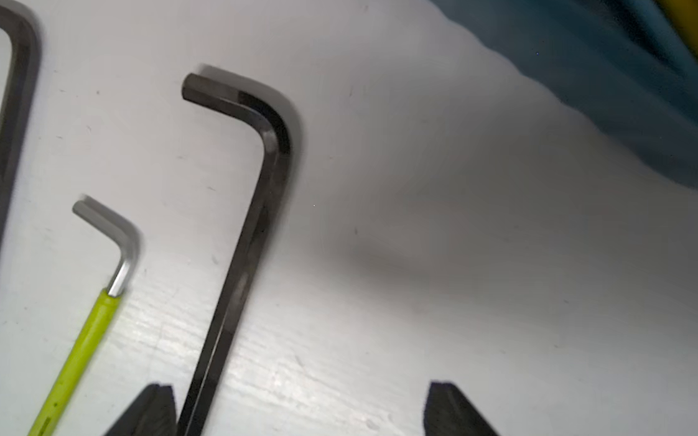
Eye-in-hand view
lens-to-point (422, 361) distance (centimeters): 17
camera depth of point (653, 11) (centimeters): 15
point (36, 362) / point (297, 142) distance (centimeters): 14
lens-to-point (112, 21) distance (centimeters): 15
